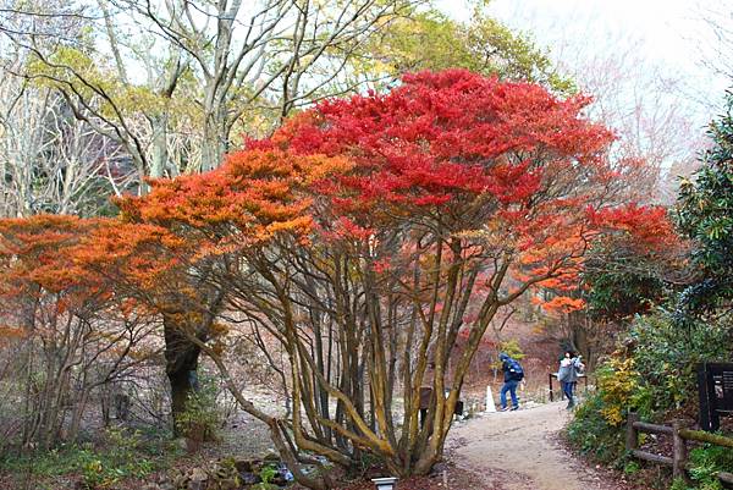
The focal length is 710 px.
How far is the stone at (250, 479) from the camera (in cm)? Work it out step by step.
Edges: (240, 479), (260, 479)
Real span ≈ 29.6 cm
Span in pixels = 260 - 240 = 20 px
Depth = focal length × real span / span in pixels = 710 × 29.6 / 20 = 1050.8 cm
